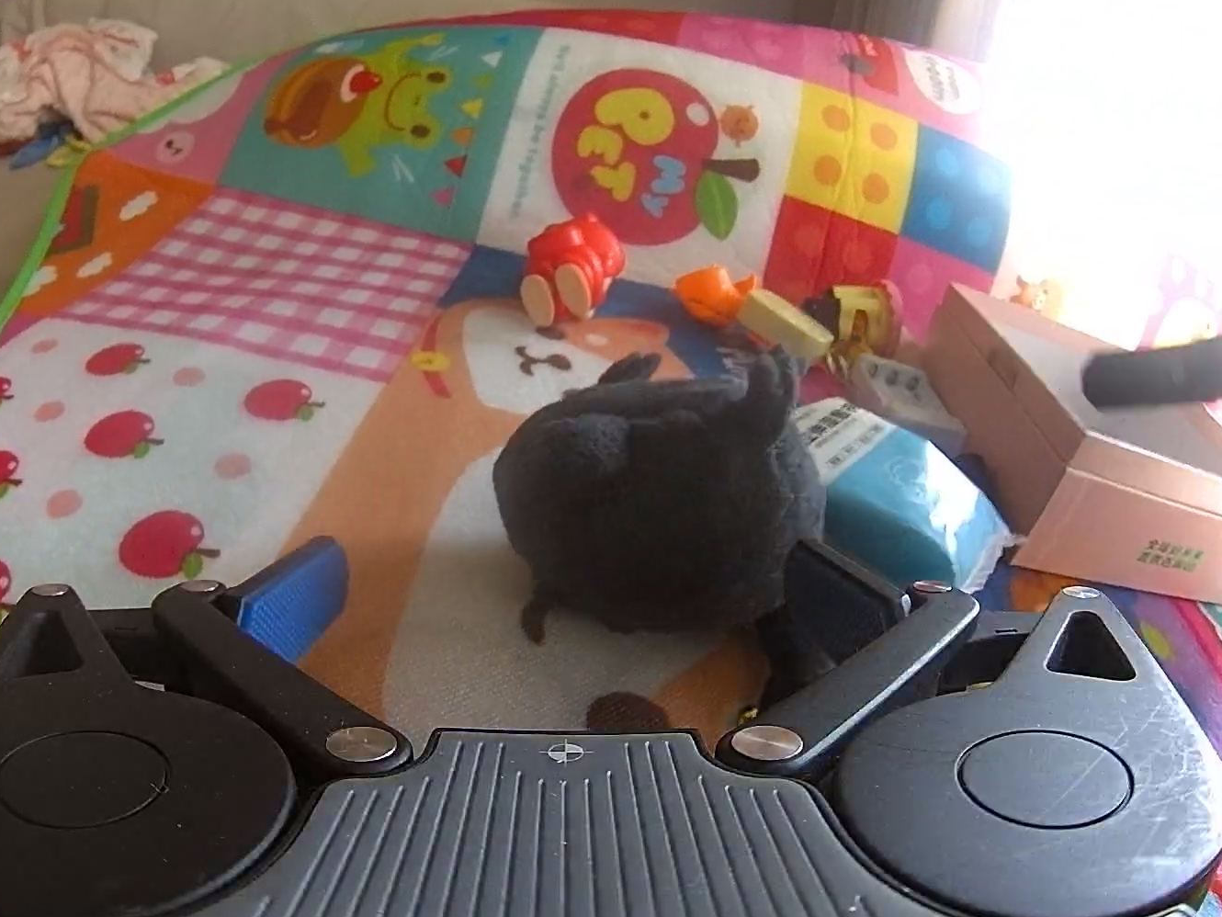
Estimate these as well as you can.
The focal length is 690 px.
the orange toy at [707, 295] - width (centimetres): 4
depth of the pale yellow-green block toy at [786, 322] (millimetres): 365
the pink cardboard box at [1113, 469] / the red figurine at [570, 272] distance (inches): 11
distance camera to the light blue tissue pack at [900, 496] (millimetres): 193
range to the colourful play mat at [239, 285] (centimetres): 35
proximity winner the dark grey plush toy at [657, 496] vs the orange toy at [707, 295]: dark grey plush toy
